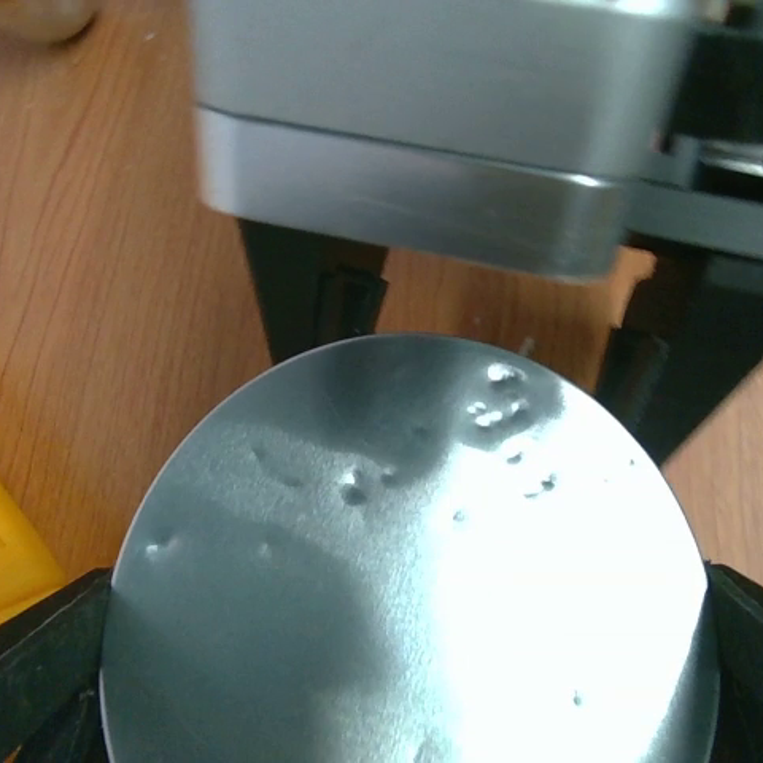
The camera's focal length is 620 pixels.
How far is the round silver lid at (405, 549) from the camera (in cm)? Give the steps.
Real size ≈ 8.4 cm
Endpoints: (123, 549), (697, 549)
Apparent size = 697 - 123 = 574 px
Distance from the camera = focal length × real size / apparent size = 620 × 8.4 / 574 = 9.1 cm
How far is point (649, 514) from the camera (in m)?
0.090
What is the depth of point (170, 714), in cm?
8.2
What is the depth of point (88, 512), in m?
0.210
